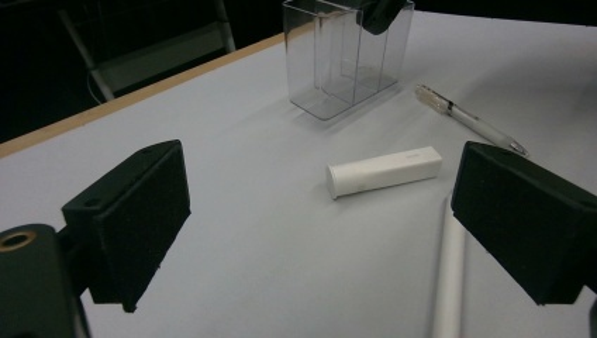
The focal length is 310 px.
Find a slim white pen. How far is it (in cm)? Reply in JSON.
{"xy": [451, 272], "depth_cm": 17.7}
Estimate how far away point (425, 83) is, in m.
0.376
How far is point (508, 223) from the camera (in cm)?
7.4
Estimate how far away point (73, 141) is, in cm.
37.4
